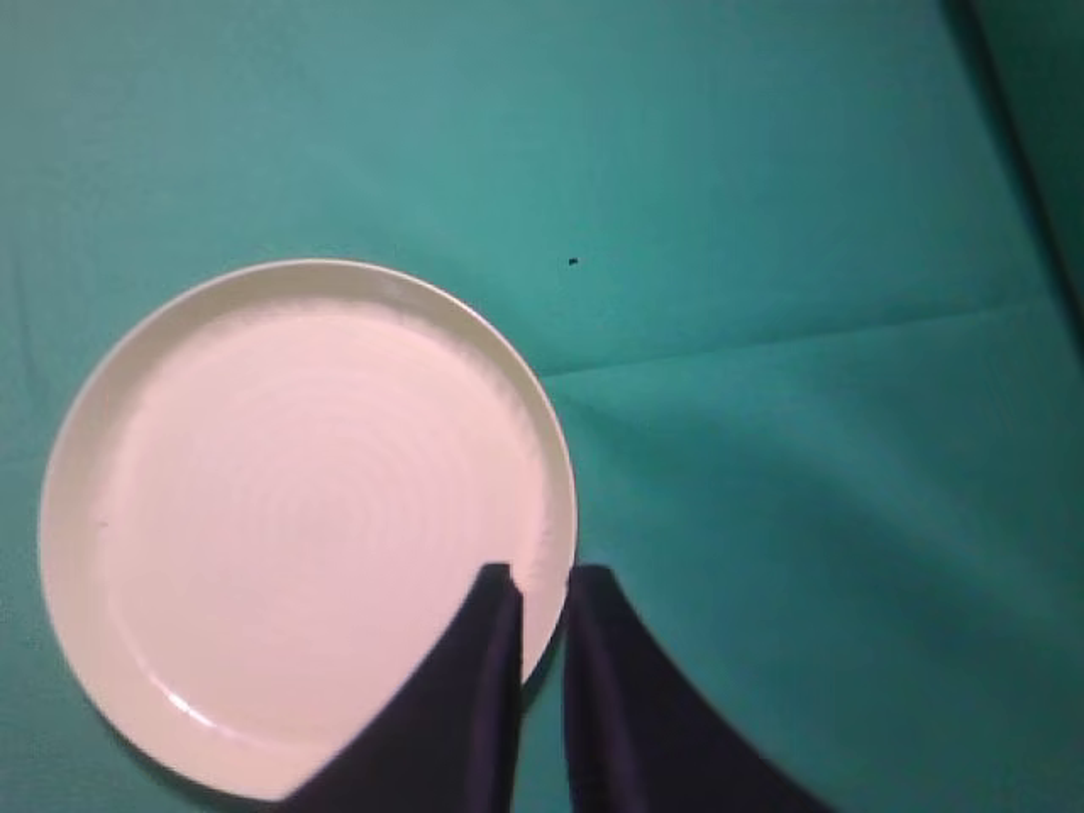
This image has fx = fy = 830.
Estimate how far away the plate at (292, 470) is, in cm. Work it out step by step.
Actual size: about 18.7 cm
Edges: (56, 633), (543, 391)
Apparent size = sqrt((543 - 56)^2 + (633 - 391)^2) = 544 px
Distance from the camera = focal length * actual size / apparent size = 830 * 18.7 / 544 = 28.5 cm
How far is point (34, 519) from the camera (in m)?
0.317
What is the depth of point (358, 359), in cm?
32.3
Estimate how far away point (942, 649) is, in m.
0.308
